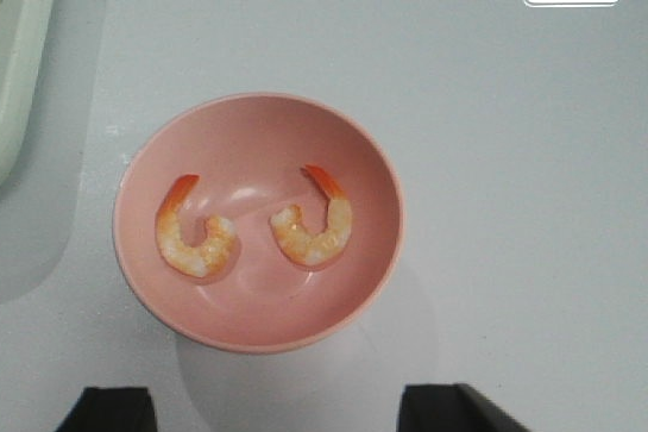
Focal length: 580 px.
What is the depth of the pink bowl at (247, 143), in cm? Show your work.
Physical size ~ 13.5 cm
Edge pixels: (161, 319), (355, 125)
Apparent size = sqrt((355 - 161)**2 + (319 - 125)**2) = 274 px
Distance = focal length * physical size / apparent size = 580 * 13.5 / 274 = 28.6 cm
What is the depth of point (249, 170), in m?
0.33
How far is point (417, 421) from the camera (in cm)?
10.1
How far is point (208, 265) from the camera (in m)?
0.31
